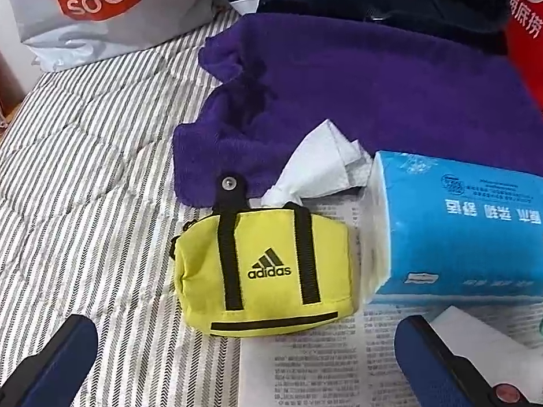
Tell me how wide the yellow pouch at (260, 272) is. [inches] Roughly 4.1 inches
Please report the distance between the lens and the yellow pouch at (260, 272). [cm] Roughly 21.4 centimetres
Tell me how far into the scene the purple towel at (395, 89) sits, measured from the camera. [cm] Roughly 32.4 centimetres
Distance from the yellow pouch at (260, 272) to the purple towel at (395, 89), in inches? Roughly 9.6 inches
